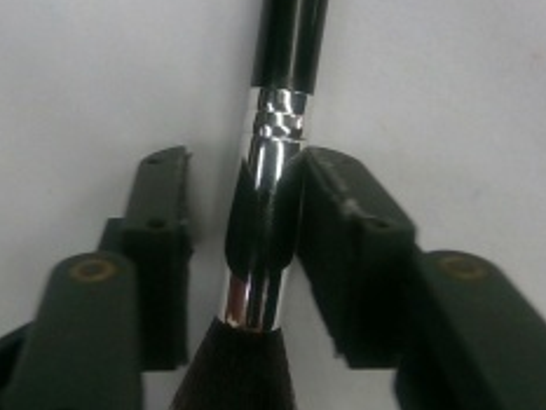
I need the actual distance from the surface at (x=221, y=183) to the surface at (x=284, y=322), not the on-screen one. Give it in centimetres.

3.2

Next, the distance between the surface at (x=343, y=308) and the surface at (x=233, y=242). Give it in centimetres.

2.4

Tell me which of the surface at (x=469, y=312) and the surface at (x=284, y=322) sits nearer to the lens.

surface at (x=469, y=312)

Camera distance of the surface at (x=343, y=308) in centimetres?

7.1

